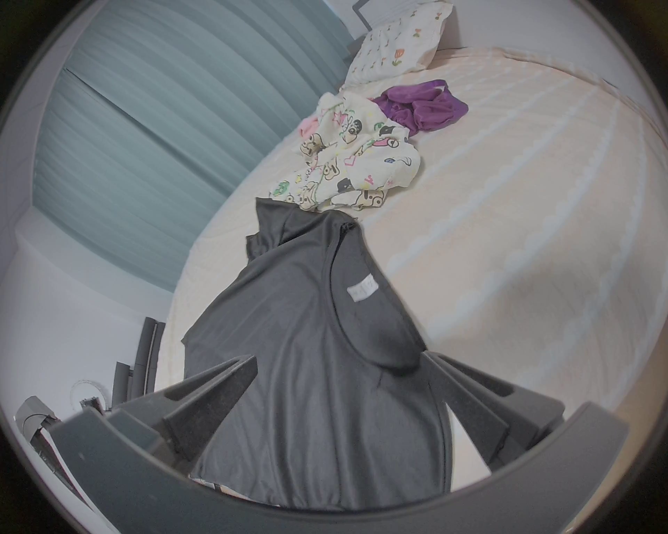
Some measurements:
Input: What's the as-the-crow-flies distance from point [375, 118] to point [206, 316] (cm)?
Output: Roughly 57.6 cm.
Input: Depth of point [375, 118] from the viewer (cm)?
Output: Roughly 22.7 cm.
Input: Say the depth of point [206, 316]. In cm, please.
Output: Roughly 41.3 cm.
Input: How far into the scene is point [407, 258], counting from the camera (cm)?
Output: Roughly 17.8 cm.
Input: Camera-to-point [183, 217] range (cm)?
Output: Roughly 137.9 cm.
Input: How far does point [183, 217] sit from point [182, 276] (cm)?
Output: Roughly 75.1 cm.
